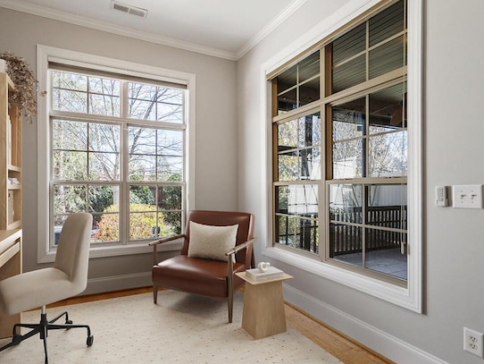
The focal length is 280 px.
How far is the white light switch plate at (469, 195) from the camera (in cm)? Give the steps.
Edges: (451, 196), (483, 196)
True span ≈ 16.9 cm
Span in the image = 483 - 451 = 32 px
Depth = focal length × true span / span in the image = 280 × 16.9 / 32 = 147.9 cm
